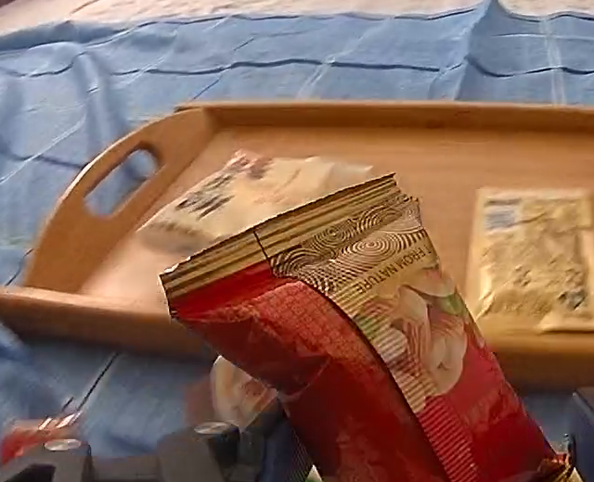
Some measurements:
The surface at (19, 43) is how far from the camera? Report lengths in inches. The estimated depth of the surface at (19, 43) from the camera is 36.5 in.
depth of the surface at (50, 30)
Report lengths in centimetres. Measured from the camera, the surface at (50, 30) is 91.2 cm away.
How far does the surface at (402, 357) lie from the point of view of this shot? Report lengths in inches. The camera is separated from the surface at (402, 357) by 4.7 in.
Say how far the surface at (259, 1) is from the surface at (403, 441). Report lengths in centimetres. distance from the surface at (259, 1) to the surface at (403, 441) is roughly 89.3 cm
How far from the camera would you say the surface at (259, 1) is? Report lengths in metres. The distance from the camera to the surface at (259, 1) is 0.927 m.
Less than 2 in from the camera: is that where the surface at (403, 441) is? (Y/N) N
